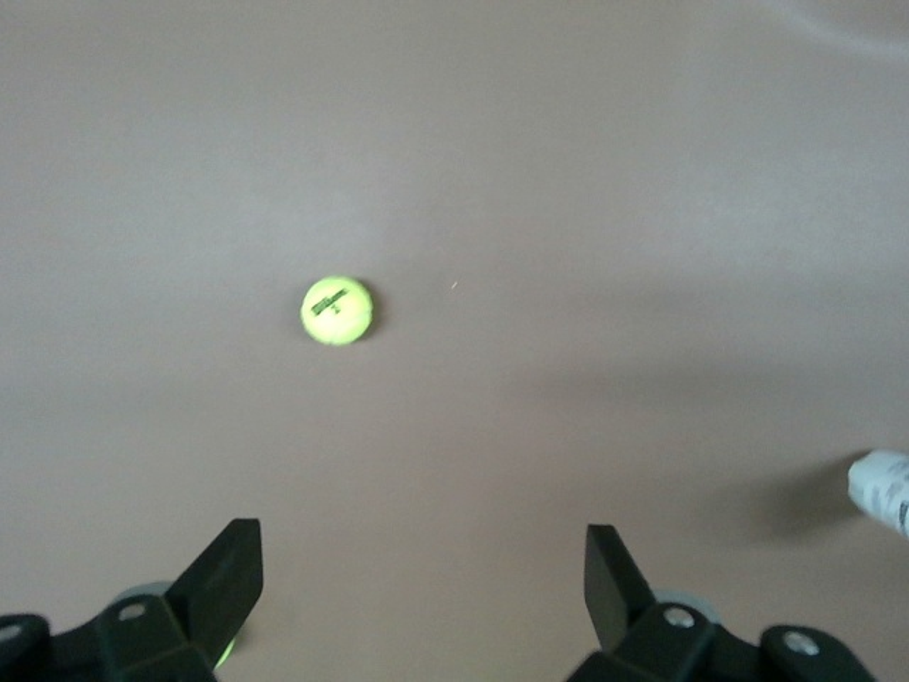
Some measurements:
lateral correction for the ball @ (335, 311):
left
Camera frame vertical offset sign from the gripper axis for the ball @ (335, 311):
up
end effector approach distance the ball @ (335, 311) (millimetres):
382
